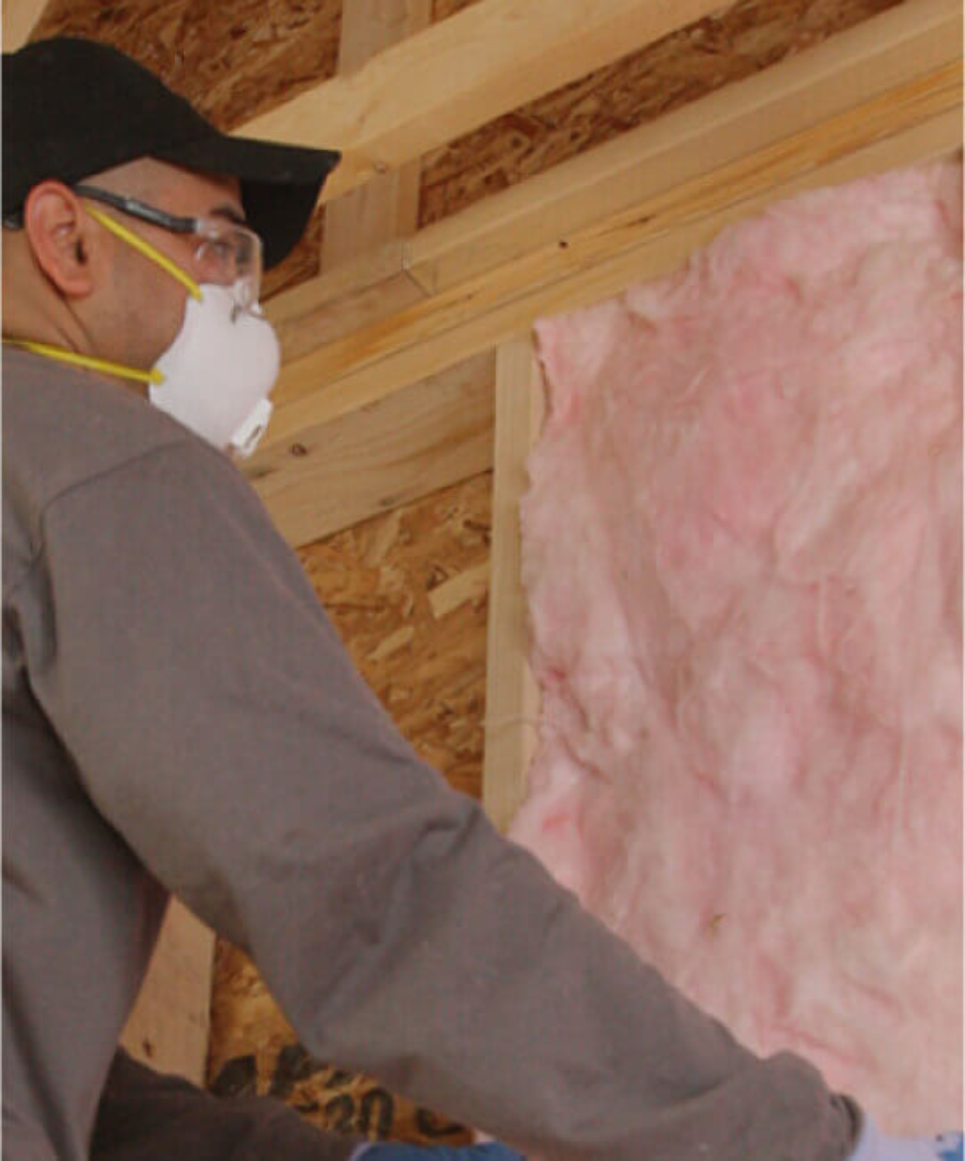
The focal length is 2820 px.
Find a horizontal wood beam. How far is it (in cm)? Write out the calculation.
Pixel: (386, 453)
Edges: (270, 514), (493, 398)
Apparent span = √((493 − 270)² + (514 − 398)²) = 251 px
Actual span ≈ 23.7 cm
Distance = focal length × actual span / apparent span = 2820 × 23.7 / 251 = 266.3 cm
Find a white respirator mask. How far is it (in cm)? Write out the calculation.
Pixel: (220, 371)
Edges: (218, 286), (220, 446)
Apparent span = √((220 − 218)² + (446 − 286)²) = 160 px
Actual span ≈ 12.4 cm
Distance = focal length × actual span / apparent span = 2820 × 12.4 / 160 = 218.6 cm
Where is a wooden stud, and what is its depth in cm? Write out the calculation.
Pixel: (509, 587)
Edges: (505, 826), (516, 337)
Apparent span = √((516 − 505)² + (826 − 337)²) = 489 px
Actual span ≈ 42.3 cm
Distance = focal length × actual span / apparent span = 2820 × 42.3 / 489 = 243.9 cm
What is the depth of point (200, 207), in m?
2.17
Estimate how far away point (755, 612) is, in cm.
222.2
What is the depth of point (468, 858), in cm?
181.7
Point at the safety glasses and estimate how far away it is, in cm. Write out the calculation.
Pixel: (213, 248)
Edges: (75, 186), (261, 277)
Apparent span = √((261 − 75)² + (277 − 186)²) = 207 px
Actual span ≈ 16.0 cm
Distance = focal length × actual span / apparent span = 2820 × 16.0 / 207 = 218.0 cm
